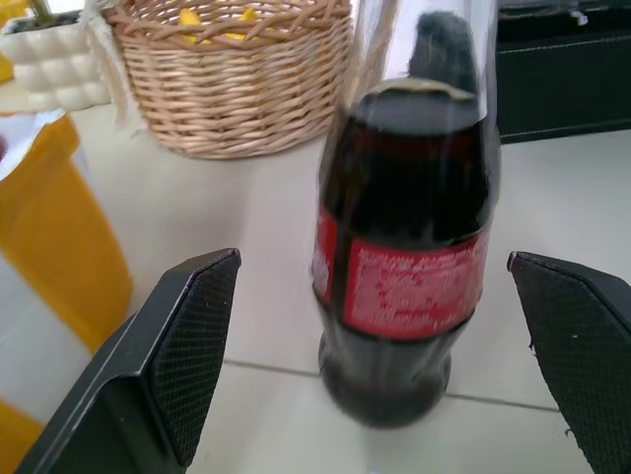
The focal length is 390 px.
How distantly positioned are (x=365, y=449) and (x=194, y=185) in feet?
0.76

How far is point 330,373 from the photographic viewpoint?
0.566ft

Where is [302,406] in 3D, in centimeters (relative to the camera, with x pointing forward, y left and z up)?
(18.5, 0.5, -8.1)

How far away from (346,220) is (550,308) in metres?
0.05

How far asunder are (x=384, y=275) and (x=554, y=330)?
0.129 feet

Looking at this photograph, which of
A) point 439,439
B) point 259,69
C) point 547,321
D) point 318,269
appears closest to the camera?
point 547,321

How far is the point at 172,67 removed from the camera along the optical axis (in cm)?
27.5

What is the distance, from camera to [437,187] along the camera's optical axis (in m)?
0.09

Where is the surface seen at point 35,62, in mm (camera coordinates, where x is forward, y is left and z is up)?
(381, 275, 172)

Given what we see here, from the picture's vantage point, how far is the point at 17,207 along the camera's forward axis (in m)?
0.14

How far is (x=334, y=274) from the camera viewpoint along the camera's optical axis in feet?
0.37

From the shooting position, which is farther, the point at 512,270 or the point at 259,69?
the point at 259,69

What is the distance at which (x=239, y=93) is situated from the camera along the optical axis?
0.933 feet

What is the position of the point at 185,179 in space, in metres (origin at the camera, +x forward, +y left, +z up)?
(0.321, 0.104, 0.047)

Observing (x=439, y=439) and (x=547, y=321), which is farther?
(x=439, y=439)

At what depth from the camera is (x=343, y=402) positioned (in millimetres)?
169

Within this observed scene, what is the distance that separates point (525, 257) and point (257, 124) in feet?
0.82

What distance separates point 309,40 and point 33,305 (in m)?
0.25

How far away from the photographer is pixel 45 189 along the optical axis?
15.3cm

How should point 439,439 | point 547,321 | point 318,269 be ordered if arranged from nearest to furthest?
point 547,321 → point 318,269 → point 439,439

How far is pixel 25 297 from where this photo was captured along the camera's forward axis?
138mm

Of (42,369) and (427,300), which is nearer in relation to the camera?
(427,300)

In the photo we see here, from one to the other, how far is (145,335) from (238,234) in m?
0.21
